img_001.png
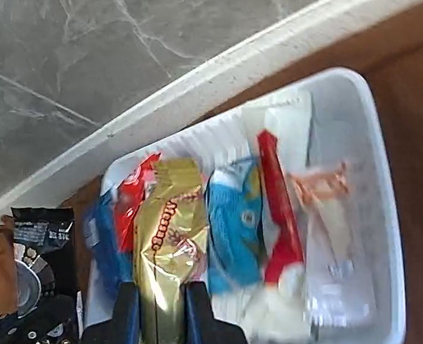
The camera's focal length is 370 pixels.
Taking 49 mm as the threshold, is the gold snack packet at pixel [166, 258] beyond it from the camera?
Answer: yes
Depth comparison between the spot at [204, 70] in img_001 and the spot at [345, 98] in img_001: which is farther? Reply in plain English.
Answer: The more distant is the spot at [204, 70] in img_001.
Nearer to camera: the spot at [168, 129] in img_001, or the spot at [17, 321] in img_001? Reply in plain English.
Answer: It's the spot at [17, 321] in img_001.
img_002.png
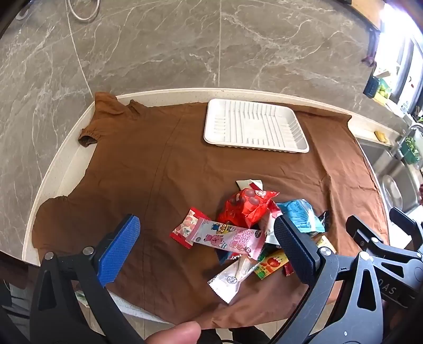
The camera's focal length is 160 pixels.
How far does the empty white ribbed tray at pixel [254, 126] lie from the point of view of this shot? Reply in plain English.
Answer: About 454 mm from the camera.
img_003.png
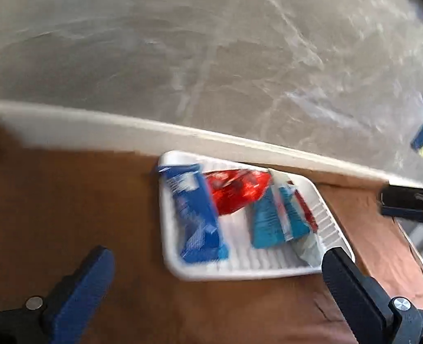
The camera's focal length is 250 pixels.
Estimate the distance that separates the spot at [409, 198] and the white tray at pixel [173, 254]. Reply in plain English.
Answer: They're about 210 mm apart.
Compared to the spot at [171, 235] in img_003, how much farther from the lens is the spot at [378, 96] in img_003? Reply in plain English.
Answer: Around 149 mm deeper.
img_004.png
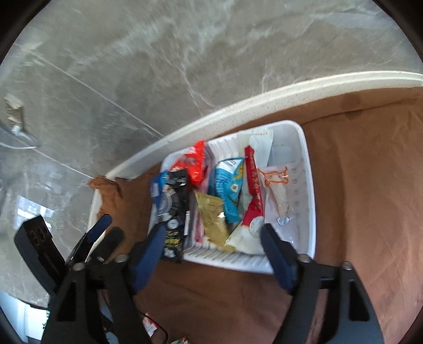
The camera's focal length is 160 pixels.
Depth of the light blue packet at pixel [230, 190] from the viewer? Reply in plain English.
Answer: Roughly 208 mm from the viewpoint.
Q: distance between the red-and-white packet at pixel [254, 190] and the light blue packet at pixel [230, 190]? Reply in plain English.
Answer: It comes to 33 mm.
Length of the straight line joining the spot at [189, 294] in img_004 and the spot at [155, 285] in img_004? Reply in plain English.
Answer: Approximately 92 mm.
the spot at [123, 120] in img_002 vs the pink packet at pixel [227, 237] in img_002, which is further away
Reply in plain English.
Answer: The more distant is the spot at [123, 120] in img_002.
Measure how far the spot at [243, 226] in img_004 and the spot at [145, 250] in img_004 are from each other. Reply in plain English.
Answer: That's roughly 126 mm.
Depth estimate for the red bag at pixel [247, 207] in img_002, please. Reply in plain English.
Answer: Somewhere near 221 mm.
